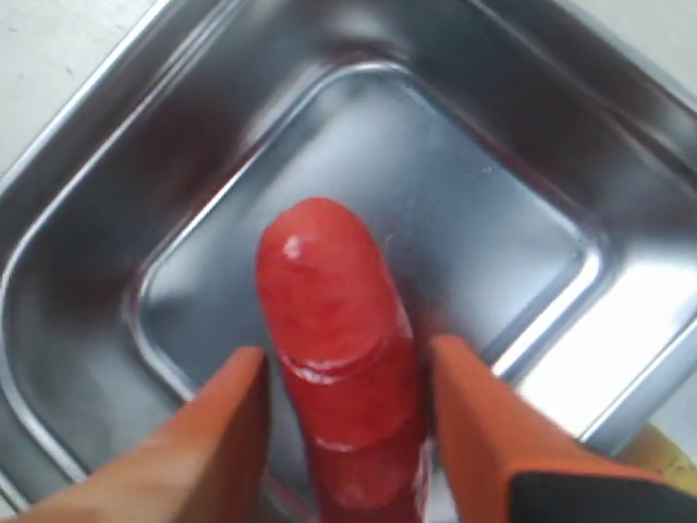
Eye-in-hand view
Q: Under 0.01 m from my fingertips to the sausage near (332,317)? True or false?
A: false
